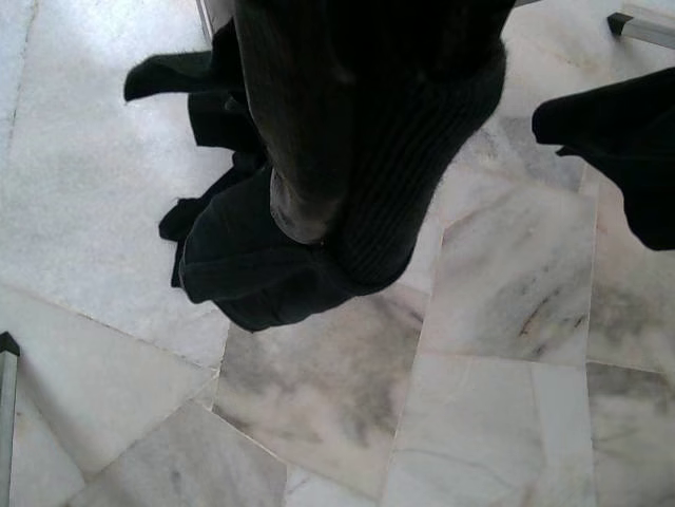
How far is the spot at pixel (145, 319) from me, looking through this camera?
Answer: Around 0.600 m.
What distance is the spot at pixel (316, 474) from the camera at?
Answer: Somewhere near 0.685 m.
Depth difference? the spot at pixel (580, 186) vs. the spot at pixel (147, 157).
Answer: Estimated 0.163 m.
